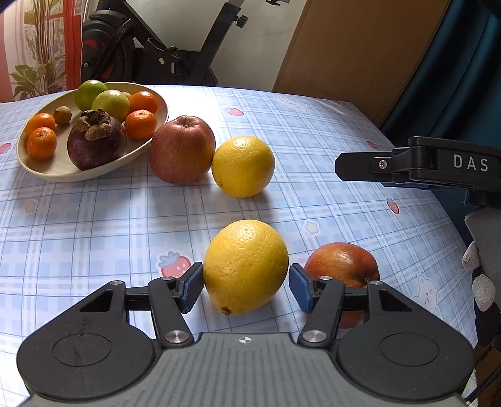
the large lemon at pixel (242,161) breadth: 5.3 cm
